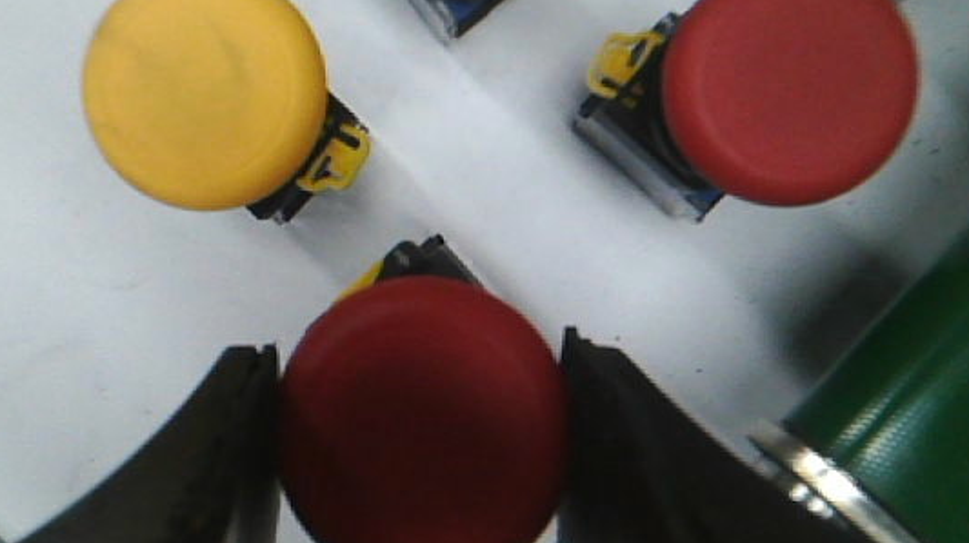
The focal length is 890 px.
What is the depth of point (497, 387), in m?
0.110
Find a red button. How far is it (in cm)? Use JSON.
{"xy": [426, 434], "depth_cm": 11.0}
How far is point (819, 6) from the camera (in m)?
0.136
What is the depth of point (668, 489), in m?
0.084
